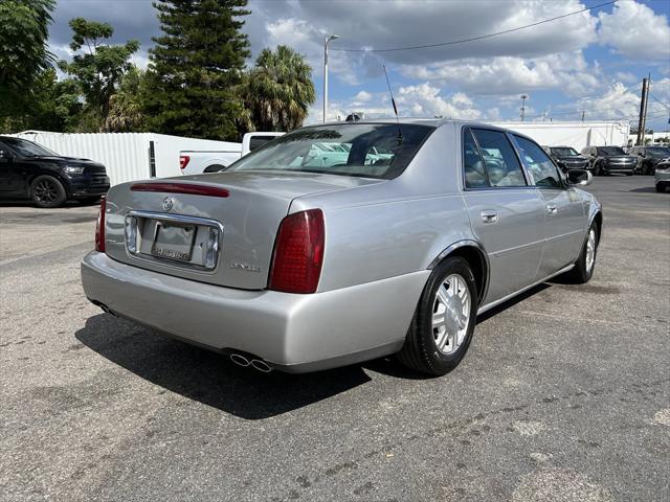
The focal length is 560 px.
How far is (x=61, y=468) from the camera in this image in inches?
93.6

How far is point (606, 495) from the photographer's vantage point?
7.39ft

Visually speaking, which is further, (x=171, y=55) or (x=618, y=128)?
(x=618, y=128)

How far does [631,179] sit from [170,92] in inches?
961

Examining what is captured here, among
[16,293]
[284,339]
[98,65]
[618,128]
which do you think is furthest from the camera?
[618,128]

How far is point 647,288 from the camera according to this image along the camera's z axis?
5715 mm

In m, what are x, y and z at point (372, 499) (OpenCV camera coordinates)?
(0.14, 0.97, 2.20)

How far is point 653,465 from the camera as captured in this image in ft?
8.09

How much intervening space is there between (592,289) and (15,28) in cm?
1559

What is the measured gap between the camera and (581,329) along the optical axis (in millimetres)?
4332

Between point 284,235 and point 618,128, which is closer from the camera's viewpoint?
point 284,235

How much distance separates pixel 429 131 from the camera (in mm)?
3527

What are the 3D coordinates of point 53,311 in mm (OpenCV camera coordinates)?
(-2295, 492, 4613)

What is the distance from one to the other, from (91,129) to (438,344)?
119 feet

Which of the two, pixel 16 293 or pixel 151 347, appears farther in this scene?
pixel 16 293

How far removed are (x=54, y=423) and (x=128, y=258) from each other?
92 cm

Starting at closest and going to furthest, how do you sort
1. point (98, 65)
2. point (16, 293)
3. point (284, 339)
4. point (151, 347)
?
point (284, 339)
point (151, 347)
point (16, 293)
point (98, 65)

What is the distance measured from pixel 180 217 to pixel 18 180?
12.1m

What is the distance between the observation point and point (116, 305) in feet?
10.3

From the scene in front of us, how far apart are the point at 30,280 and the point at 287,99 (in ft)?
93.9

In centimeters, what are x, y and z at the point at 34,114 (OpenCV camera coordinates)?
(-1034, -469, 1941)

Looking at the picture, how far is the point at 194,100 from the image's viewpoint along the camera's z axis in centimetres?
3059

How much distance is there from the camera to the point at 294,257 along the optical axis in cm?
250
